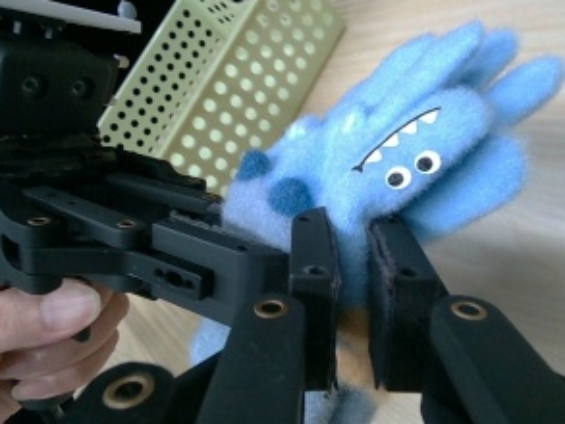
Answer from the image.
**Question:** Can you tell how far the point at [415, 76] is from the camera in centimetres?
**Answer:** 9.2

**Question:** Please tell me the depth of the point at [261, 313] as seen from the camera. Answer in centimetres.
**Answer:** 6.4

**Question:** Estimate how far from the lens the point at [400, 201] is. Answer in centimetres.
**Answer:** 8.9

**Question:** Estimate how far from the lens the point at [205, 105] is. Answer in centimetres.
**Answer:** 29.6

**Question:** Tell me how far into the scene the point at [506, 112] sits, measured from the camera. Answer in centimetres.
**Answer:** 9.0

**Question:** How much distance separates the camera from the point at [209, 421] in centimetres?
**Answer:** 4.6

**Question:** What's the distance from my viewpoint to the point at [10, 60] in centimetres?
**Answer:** 14.2

